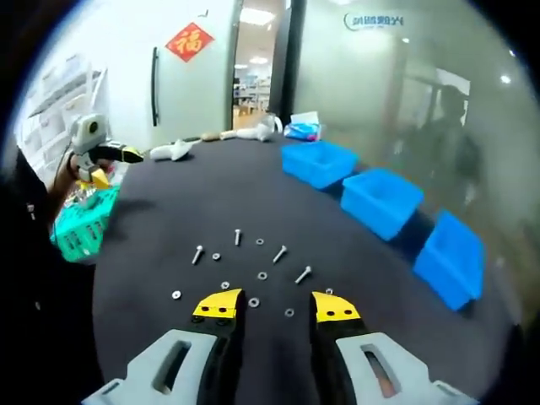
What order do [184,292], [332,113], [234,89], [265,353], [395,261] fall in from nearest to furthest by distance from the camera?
[265,353], [184,292], [395,261], [332,113], [234,89]

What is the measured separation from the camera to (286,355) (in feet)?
0.39

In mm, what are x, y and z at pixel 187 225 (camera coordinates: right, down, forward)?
(-133, 26, 236)

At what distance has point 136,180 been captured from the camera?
33.0 centimetres

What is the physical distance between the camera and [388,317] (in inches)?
5.65

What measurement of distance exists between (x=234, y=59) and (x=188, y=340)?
1.84 meters

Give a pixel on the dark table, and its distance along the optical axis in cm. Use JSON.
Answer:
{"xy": [169, 202], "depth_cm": 27.3}

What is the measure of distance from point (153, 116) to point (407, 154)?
1783 millimetres

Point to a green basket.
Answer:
(80,228)

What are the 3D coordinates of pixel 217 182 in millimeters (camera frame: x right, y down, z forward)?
(-122, -51, 338)

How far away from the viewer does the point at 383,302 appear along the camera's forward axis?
16.0 cm

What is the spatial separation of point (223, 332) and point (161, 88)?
5.940ft

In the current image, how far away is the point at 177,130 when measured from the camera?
1370 millimetres

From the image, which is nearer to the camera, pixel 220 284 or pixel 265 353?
pixel 265 353

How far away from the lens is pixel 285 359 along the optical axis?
0.374 feet

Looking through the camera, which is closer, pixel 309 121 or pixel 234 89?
pixel 309 121

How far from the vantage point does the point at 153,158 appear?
1.337 ft

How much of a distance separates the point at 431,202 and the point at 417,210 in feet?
0.37

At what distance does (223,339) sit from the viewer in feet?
0.19
